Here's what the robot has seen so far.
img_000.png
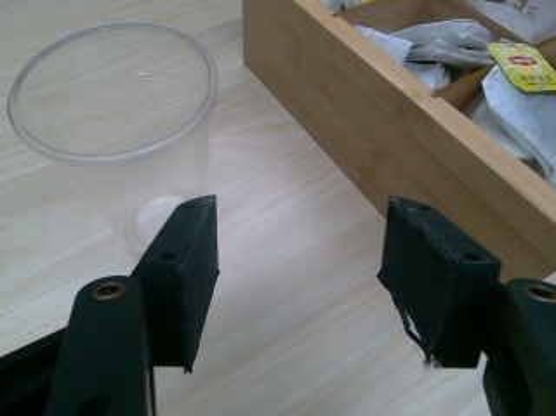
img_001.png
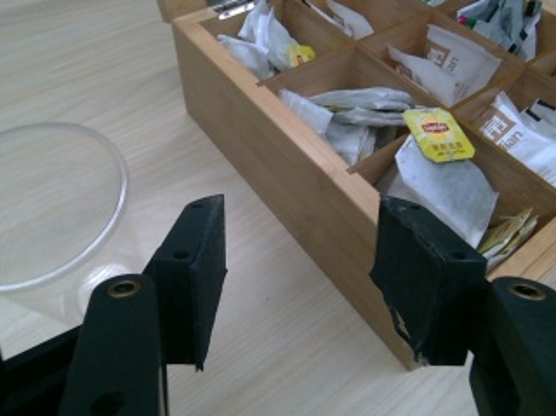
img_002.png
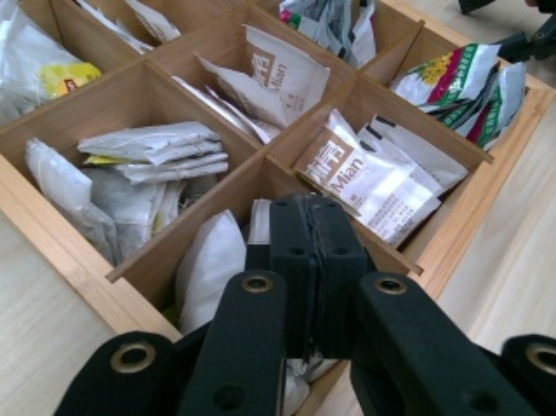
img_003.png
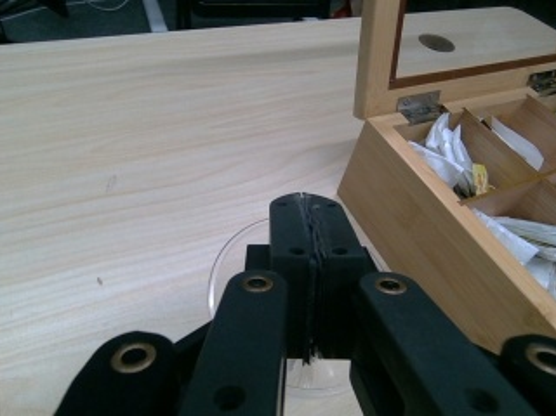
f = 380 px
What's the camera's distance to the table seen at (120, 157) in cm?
Approx. 30.1 cm

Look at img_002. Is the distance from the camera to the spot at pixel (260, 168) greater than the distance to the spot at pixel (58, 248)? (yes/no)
Yes

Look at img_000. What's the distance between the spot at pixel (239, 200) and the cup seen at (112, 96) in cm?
Approx. 8.7 cm

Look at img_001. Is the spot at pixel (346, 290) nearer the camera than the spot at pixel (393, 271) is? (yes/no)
No

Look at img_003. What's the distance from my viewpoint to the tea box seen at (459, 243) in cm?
Approx. 20.4 cm

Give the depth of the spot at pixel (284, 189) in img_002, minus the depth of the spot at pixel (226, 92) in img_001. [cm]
-6.1 cm

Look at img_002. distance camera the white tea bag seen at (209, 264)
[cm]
Approx. 13.0 cm

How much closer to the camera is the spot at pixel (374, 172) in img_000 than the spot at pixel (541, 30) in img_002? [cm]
8.3 cm

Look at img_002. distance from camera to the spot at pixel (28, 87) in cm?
Approx. 15.0 cm

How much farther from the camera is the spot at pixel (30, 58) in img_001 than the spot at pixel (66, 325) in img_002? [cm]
14.9 cm

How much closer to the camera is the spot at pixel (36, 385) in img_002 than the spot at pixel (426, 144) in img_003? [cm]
9.4 cm

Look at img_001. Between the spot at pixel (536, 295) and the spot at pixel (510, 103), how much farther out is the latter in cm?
Approx. 14.7 cm

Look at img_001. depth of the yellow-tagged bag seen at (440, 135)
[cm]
Approx. 18.1 cm

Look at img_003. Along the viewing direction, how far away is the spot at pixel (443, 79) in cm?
Approx. 26.8 cm

